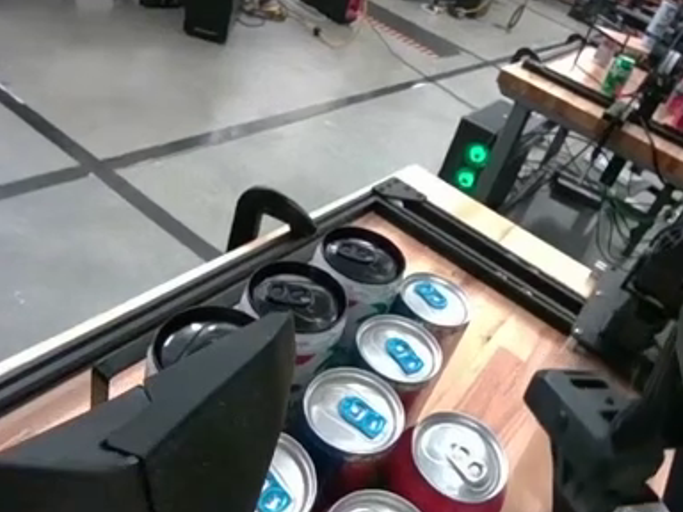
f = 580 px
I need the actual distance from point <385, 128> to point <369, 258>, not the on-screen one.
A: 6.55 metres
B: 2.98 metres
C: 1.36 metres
B
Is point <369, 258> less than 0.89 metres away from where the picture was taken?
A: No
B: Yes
B
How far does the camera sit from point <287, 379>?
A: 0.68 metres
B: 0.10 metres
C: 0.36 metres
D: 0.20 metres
B
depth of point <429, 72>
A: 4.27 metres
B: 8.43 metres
A
